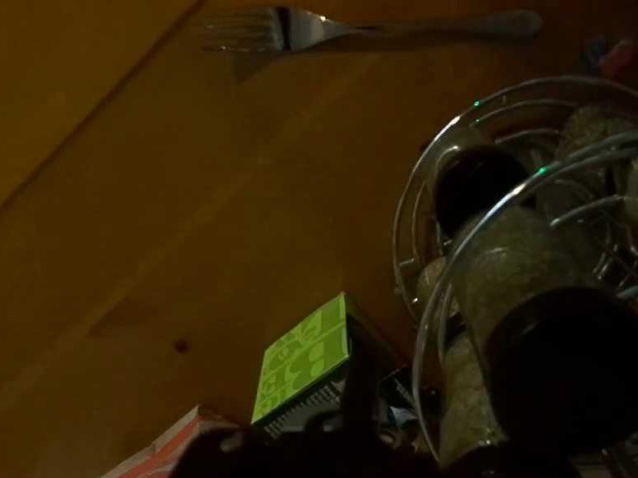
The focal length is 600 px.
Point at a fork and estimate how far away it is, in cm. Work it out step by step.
Location: (275, 27)
Opposite edges: (200, 29), (539, 29)
Span in the image = 539 - 200 = 339 px
True span: about 18.3 cm
Distance from the camera = focal length * true span / span in the image = 600 * 18.3 / 339 = 32.4 cm
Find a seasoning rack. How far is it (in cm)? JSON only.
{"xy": [520, 116], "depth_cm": 35.0}
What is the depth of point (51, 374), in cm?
40.5
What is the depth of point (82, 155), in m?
0.34
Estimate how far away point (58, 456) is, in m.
0.44
